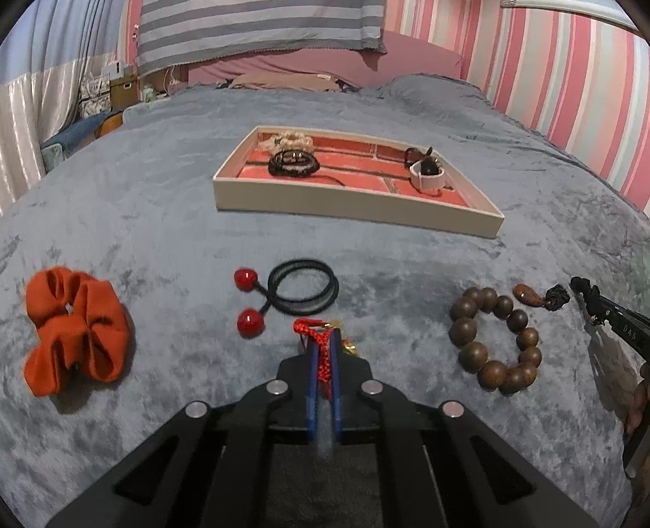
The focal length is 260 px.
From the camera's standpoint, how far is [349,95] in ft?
3.878

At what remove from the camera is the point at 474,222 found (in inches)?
10.39

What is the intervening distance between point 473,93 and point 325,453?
73.94 inches

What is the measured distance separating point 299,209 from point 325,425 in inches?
7.59

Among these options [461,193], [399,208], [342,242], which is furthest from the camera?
[461,193]

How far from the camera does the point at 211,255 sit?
0.198 m

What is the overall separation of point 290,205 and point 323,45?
176.0 cm

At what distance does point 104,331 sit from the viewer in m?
0.108

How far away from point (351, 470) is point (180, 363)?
4.28 inches

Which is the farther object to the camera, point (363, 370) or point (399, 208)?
point (399, 208)

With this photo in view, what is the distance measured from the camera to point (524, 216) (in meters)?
0.345

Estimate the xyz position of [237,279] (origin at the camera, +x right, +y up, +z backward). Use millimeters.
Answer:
(-59, -11, -171)

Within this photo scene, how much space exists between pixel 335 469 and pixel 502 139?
88.8 cm

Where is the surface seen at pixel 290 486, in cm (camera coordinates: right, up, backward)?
(-1.6, -10.2, -8.8)

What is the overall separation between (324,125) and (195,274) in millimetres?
534

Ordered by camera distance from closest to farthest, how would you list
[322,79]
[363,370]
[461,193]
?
[363,370] < [461,193] < [322,79]

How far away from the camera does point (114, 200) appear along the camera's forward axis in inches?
9.82

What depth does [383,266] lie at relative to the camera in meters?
0.212

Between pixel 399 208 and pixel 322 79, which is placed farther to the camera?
pixel 322 79

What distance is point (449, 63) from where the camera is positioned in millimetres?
1398

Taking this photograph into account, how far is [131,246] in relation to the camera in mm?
193

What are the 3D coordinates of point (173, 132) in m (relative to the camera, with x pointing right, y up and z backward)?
(-0.355, 0.312, -0.488)

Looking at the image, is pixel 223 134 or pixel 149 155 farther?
pixel 223 134
